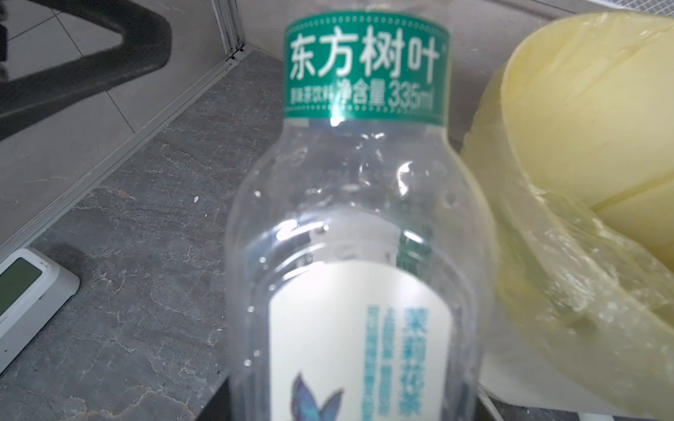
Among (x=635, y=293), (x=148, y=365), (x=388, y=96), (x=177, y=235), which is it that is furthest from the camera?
(x=177, y=235)

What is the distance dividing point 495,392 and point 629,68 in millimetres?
319

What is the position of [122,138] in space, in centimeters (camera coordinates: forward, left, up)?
(61.3, 40.2, 12.9)

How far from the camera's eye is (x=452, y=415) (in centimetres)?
6.3

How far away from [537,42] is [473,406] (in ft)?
0.852

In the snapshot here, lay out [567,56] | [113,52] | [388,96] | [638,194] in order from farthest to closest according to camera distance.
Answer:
[638,194], [567,56], [113,52], [388,96]

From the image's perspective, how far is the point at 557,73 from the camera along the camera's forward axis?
0.919 feet

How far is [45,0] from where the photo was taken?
10.6 centimetres

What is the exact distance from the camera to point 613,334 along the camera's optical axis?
13.7cm

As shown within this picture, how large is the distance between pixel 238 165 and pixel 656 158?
53.0 cm

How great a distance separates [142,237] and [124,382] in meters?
0.176

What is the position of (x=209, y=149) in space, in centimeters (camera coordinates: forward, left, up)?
(55.7, 21.7, 9.9)

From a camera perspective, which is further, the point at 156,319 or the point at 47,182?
the point at 47,182

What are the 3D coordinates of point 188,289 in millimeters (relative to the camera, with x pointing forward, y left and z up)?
(445, 197, -97)

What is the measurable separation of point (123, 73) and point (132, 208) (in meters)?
0.460

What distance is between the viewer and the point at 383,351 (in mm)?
56

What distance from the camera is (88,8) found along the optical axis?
0.106m

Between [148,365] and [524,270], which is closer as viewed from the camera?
[524,270]

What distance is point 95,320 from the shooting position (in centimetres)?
42.6

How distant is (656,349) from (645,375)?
0.039ft

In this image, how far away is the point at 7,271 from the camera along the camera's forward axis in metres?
0.408

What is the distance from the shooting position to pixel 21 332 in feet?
1.294

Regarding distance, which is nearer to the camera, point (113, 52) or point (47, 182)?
point (113, 52)
